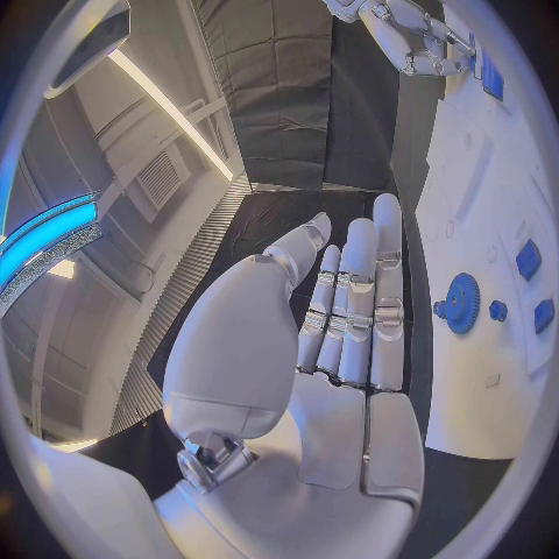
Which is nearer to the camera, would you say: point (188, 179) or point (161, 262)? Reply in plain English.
It looks like point (161, 262) is nearer.
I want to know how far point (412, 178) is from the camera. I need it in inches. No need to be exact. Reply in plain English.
Looks like 12 in.
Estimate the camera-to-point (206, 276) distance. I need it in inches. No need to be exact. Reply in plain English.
It's 42 in away.
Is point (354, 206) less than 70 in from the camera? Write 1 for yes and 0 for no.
1
